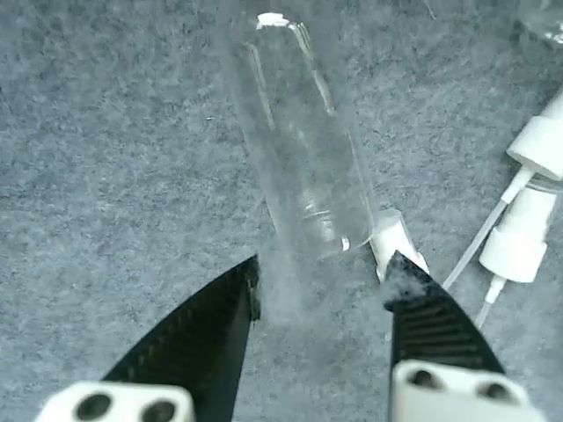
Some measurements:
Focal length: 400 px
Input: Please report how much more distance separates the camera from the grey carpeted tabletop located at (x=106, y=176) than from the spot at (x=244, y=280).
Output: 6.5cm.
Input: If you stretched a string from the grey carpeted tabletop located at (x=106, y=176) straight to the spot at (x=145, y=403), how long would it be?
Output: 13.5cm.
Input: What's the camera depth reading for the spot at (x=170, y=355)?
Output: 9.0cm.
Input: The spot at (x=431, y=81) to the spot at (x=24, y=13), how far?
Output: 16.9cm.
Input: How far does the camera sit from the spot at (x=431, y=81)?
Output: 16.3cm.
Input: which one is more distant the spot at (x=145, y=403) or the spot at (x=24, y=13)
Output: The spot at (x=24, y=13).
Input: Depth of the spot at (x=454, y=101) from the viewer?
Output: 16.5cm.
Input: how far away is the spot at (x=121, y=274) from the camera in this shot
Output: 20.3cm.
